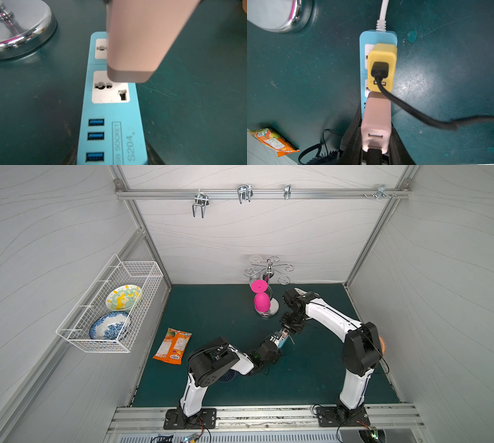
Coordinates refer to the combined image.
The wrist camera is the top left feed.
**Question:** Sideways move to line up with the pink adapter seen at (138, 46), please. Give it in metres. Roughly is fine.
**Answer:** Right 0.01 m

